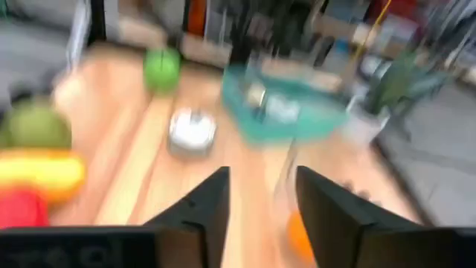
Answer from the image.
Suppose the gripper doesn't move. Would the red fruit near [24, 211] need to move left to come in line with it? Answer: No
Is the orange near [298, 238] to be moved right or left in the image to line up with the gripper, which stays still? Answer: Left
